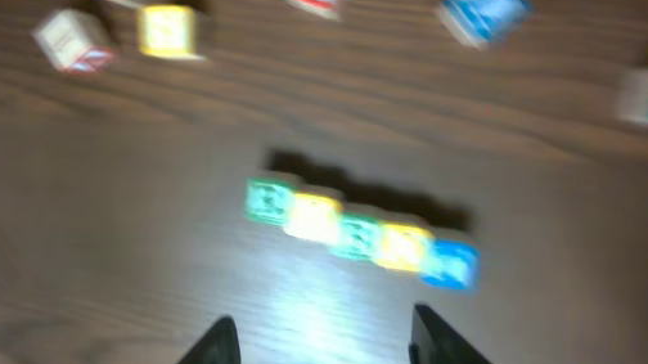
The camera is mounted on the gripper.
The side of the gripper that the yellow-faced cube at (166, 19) is on is the left.
The TCP reaches the block at (486, 5) after a tool-frame translation of 0.096 metres right, 0.069 metres up and 0.183 metres forward.
The approach depth from the fingertips to the yellow-faced cube at (166, 19) is about 0.213 metres.
